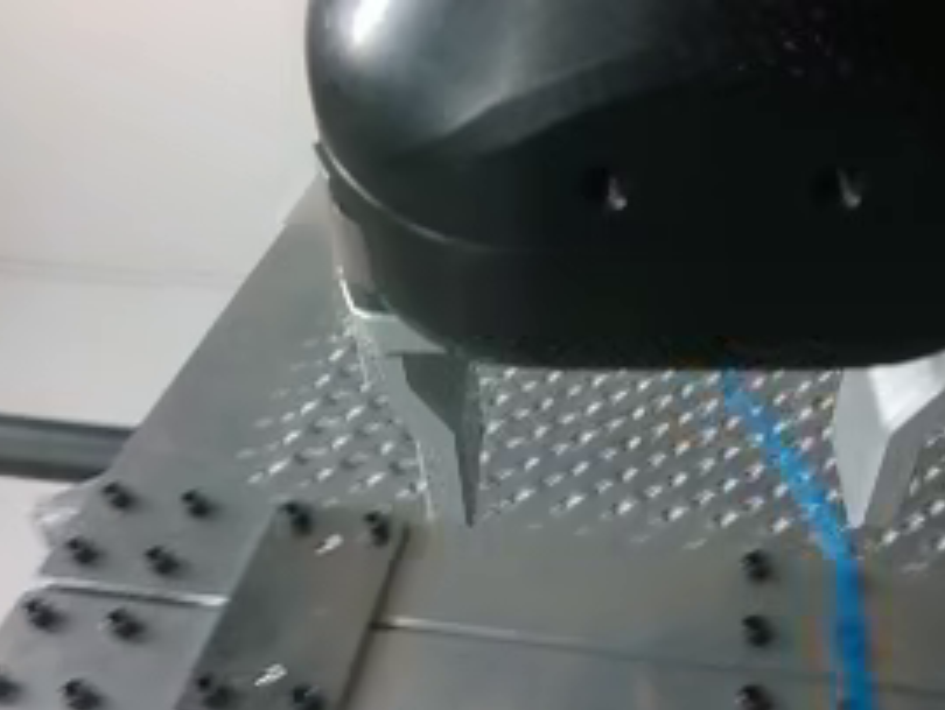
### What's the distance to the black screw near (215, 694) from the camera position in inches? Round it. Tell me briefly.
The estimated depth of the black screw near (215, 694) from the camera is 13 in.

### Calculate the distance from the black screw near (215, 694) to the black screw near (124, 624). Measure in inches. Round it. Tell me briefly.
The black screw near (215, 694) and the black screw near (124, 624) are 2 in apart.

